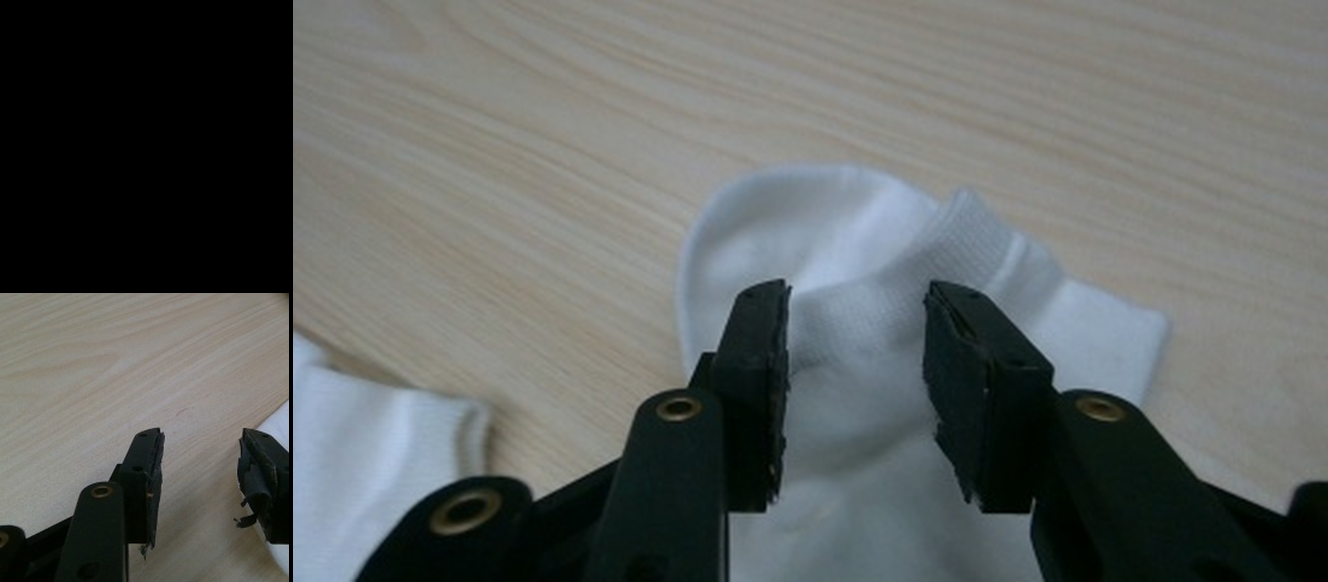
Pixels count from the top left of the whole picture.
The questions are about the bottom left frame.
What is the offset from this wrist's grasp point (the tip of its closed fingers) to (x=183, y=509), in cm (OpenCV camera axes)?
(-0.5, 2.8, 1.7)

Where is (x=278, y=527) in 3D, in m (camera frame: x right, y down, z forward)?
(0.040, 0.027, 0.072)

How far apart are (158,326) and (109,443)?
101 mm

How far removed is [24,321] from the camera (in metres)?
0.19

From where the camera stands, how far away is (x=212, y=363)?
175 millimetres

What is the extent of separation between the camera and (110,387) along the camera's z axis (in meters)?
0.17

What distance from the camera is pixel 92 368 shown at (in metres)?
0.17

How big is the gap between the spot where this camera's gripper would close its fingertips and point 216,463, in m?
0.03

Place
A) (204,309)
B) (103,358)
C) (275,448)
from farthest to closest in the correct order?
(204,309) → (103,358) → (275,448)

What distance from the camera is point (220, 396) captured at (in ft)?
0.53

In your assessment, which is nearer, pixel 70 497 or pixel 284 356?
pixel 70 497

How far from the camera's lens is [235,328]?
193mm

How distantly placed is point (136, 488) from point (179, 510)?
5.9 cm

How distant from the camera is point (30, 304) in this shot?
20.2cm

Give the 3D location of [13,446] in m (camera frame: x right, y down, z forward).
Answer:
(-0.067, 0.005, 0.146)

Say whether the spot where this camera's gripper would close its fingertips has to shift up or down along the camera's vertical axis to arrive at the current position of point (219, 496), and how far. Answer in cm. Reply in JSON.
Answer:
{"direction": "down", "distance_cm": 2.3}

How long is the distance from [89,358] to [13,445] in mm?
71

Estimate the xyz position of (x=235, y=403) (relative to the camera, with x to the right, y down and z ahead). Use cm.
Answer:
(5.7, -2.2, 15.9)

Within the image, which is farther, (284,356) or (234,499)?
(284,356)

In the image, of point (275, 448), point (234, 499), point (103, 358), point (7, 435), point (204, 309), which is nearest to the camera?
point (275, 448)

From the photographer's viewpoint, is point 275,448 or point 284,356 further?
point 284,356

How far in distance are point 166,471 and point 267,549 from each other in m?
0.06

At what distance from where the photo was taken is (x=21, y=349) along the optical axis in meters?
0.18

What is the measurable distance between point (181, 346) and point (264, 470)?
12.8 centimetres

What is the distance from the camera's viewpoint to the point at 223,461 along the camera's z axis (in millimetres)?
140

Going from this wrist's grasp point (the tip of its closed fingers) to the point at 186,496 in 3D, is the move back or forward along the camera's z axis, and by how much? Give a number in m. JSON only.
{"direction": "forward", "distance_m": 0.020}

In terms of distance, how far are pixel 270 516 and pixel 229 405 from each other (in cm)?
9.7
